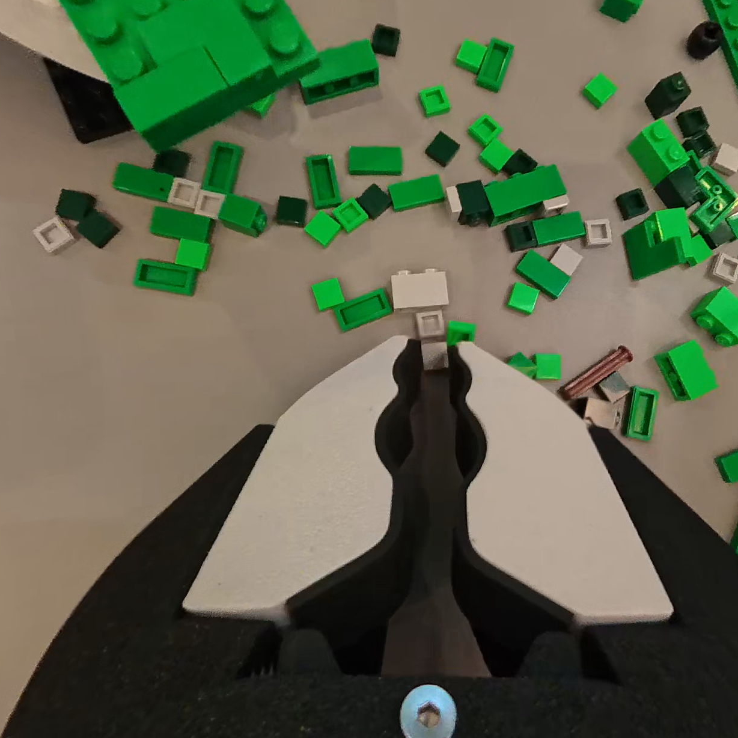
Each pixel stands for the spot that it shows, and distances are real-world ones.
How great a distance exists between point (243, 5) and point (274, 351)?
3.27 inches

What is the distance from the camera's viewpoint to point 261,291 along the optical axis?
0.151 meters

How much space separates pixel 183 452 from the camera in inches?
5.73

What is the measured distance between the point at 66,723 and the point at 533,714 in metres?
0.050

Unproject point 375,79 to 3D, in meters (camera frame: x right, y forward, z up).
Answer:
(0.003, 0.153, 0.089)

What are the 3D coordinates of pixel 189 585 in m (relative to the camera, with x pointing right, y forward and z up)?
(-0.024, 0.069, -0.030)

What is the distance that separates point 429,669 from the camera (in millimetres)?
134

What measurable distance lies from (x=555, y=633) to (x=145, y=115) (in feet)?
0.316

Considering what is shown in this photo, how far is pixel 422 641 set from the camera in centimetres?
13.5

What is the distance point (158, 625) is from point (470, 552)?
41 millimetres

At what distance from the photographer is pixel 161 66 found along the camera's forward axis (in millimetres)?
83

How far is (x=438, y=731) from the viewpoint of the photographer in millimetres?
49

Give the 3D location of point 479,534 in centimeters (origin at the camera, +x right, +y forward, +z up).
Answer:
(1.7, 7.1, -2.5)

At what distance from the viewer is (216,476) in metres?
0.087

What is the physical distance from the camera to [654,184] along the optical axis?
0.484ft

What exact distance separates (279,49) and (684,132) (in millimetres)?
138

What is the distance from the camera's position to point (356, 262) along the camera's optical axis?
0.493 feet

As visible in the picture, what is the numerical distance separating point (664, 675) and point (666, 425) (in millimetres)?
107
